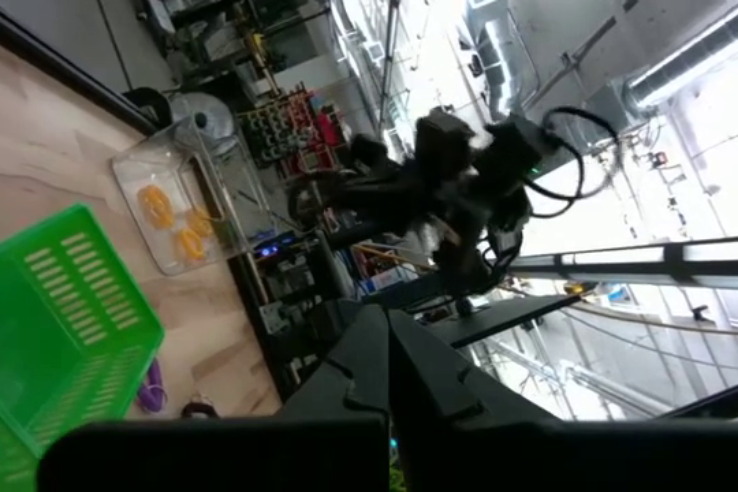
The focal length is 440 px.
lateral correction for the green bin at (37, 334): Left 23 cm.
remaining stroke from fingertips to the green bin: 17 cm.
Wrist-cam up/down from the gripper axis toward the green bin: Down.
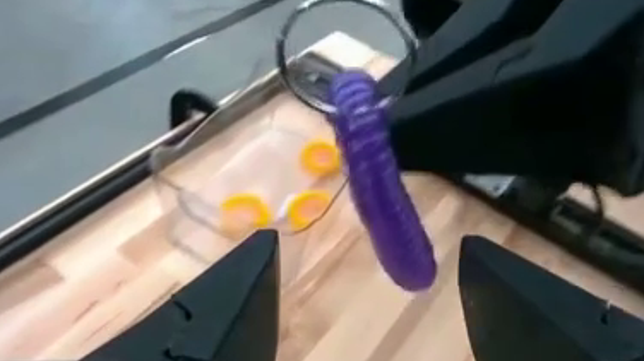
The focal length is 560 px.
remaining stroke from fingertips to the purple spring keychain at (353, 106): 2 cm.
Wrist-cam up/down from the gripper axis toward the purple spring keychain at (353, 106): Up.
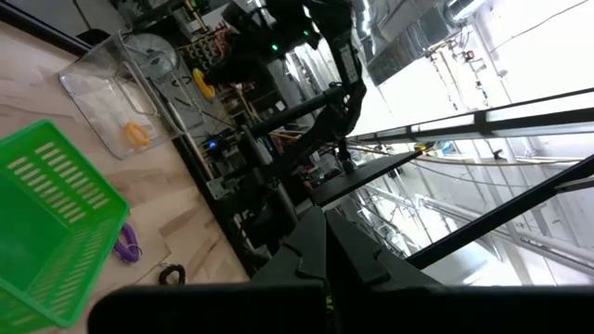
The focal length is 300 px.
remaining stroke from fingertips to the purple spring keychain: 22 cm.
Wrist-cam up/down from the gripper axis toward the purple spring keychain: Down.
